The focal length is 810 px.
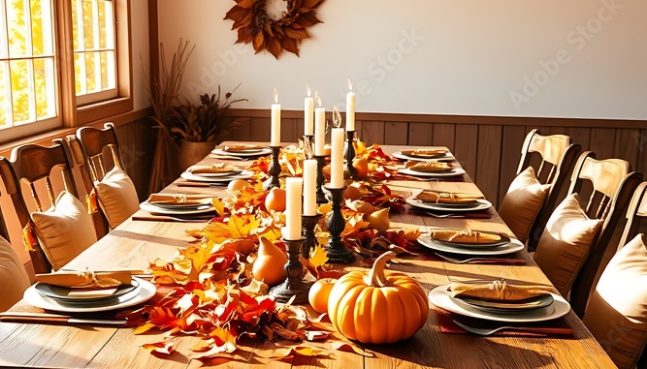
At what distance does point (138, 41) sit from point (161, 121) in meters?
0.58

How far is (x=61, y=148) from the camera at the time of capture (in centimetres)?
299

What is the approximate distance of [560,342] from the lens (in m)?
1.63

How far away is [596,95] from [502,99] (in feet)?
2.06

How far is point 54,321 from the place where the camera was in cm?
166

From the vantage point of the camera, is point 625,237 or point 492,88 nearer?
point 625,237

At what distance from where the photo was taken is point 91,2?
4.99 meters

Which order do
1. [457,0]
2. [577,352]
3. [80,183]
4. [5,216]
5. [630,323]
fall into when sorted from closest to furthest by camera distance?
[577,352]
[630,323]
[5,216]
[80,183]
[457,0]

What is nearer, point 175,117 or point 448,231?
point 448,231

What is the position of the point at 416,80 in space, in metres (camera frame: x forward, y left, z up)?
(5.72, -0.65, 0.73)

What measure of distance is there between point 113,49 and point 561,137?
9.96ft

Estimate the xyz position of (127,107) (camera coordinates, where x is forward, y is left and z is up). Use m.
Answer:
(5.46, 1.33, 0.53)

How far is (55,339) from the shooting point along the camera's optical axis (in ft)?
5.15

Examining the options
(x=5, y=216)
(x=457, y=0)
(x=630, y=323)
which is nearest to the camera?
(x=630, y=323)

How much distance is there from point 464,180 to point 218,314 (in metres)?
2.07

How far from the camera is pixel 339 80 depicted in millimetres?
5759

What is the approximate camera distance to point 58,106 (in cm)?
446

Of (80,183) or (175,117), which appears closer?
(80,183)

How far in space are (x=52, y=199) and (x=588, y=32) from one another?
4.06 metres

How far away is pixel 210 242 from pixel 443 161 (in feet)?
6.76

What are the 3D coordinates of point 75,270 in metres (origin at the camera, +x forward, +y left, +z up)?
(2.01, 0.62, -0.22)

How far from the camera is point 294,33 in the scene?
5683 millimetres

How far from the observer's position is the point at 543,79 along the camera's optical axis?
5.65m
